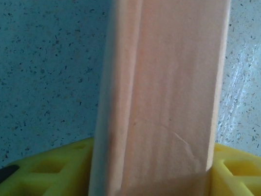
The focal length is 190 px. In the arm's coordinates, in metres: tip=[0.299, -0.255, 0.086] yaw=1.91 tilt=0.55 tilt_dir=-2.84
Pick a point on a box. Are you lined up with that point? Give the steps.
Box: pixel (168, 84)
Spot straight below the gripper: (146, 148)
Offset right in the picture ≈ 0.006 m
Offset up in the picture ≈ 0.030 m
Picture right, in the arm's axes = (cos(yaw), sin(yaw)) = (cos(1.91), sin(1.91)) = (-0.333, 0.943)
Picture up, in the arm's axes = (-sin(yaw), cos(yaw)) = (-0.943, -0.333)
Move = offset right · picture right + offset up · picture up = 0.006 · (-0.333, 0.943) + 0.030 · (-0.943, -0.333) = (-0.030, -0.004) m
Goal = tip + move = (0.299, -0.255) + (-0.030, -0.004) = (0.269, -0.259) m
Distance to move = √((-0.030)² + (-0.004)²) = 0.030 m
Lined up (within 0.02 m)? 0.030 ≥ 0.02, so no
